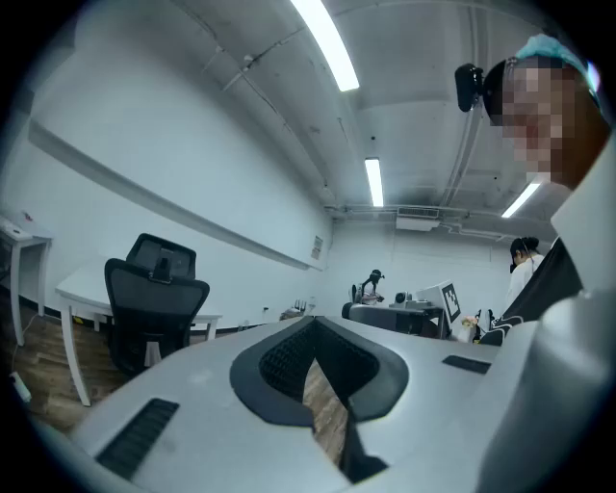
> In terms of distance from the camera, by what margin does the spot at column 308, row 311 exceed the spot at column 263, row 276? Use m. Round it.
Around 1.2 meters.
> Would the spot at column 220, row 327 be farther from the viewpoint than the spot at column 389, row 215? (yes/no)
No.
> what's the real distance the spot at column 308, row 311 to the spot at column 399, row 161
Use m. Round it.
Around 3.7 meters.
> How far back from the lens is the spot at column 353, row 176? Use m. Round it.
Around 2.6 meters.
